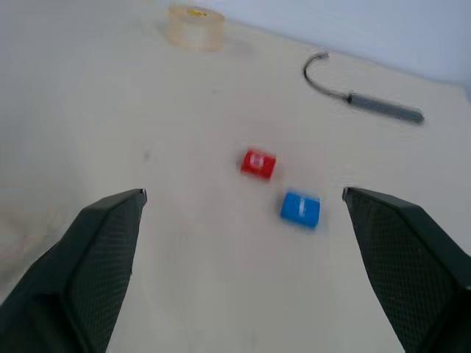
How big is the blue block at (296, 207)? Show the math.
Actual span: about 3.4 cm
Edge pixels: (282, 204), (319, 214)
Span in pixels = sqrt((319 - 282)^2 + (214 - 204)^2) = 38 px
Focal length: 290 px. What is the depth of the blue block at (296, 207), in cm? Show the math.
Depth = focal length * actual span / span in pixels = 290 * 3.4 / 38 = 25.9 cm
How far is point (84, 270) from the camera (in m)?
0.061
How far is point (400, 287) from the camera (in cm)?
7.1
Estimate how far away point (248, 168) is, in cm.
29.8
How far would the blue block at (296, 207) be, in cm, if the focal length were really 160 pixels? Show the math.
Depth = focal length * actual span / span in pixels = 160 * 3.4 / 38 = 14.3 cm
